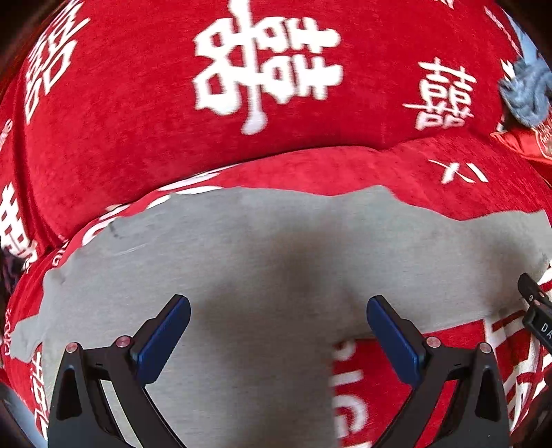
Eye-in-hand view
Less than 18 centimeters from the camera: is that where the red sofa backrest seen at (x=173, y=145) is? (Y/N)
N.
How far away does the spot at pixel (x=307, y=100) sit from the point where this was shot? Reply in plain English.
The spot at pixel (x=307, y=100) sits about 23.5 centimeters away.
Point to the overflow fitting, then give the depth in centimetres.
I can't answer that: there isn't an overflow fitting in the photo.
